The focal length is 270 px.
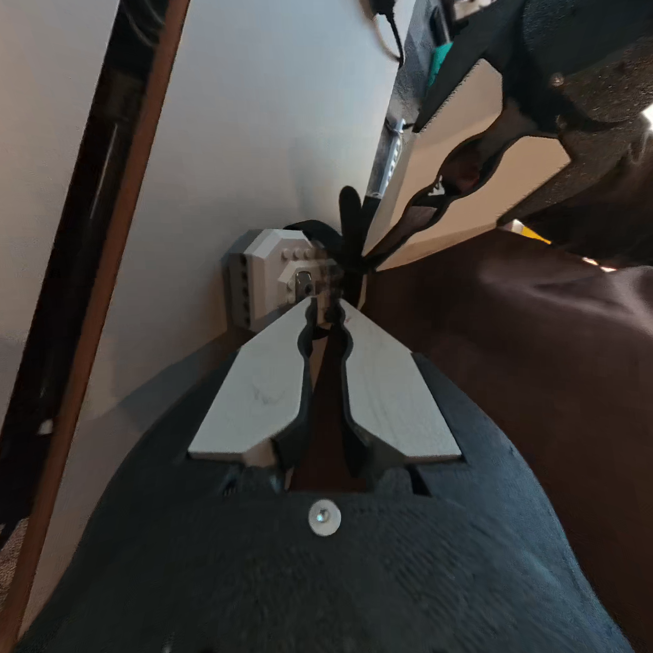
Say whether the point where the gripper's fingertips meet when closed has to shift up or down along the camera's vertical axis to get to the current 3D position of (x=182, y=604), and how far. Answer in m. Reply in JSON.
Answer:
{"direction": "down", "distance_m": 0.056}

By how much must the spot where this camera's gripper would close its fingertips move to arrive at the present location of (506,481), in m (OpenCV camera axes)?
(0.039, 0.048, -0.093)

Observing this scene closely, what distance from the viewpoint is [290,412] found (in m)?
0.07

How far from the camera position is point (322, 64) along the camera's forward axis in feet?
0.59

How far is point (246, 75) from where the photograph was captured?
0.475 ft

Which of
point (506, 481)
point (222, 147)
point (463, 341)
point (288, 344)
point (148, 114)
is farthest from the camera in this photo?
point (463, 341)

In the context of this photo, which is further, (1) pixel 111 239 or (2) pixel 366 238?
(2) pixel 366 238

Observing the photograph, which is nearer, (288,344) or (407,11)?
(288,344)

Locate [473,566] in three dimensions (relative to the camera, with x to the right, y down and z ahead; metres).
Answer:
(0.024, 0.039, 0.044)

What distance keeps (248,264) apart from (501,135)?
0.15 m

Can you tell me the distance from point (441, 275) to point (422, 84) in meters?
2.16

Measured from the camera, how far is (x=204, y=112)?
0.13 metres

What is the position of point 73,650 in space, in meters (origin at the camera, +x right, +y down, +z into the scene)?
(-0.034, 0.043, 0.037)

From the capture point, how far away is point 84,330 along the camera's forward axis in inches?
4.63

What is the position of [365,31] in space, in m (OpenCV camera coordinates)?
(0.029, -0.222, 0.207)

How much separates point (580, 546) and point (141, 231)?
0.24 meters

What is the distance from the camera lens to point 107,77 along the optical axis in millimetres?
107

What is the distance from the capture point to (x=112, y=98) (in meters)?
0.11

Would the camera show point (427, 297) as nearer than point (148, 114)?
No

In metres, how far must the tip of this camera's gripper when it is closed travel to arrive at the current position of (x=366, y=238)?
0.04

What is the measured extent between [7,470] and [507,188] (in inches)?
9.72

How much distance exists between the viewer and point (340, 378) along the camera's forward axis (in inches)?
9.06

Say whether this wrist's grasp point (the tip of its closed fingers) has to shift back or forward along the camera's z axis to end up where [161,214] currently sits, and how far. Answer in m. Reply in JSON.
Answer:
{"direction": "back", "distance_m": 0.025}

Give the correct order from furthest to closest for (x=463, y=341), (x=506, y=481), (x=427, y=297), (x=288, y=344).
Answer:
(x=427, y=297) → (x=463, y=341) → (x=288, y=344) → (x=506, y=481)

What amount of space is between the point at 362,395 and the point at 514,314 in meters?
0.17

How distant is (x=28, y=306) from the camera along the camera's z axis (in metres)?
0.10

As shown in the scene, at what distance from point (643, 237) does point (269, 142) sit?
0.33 meters
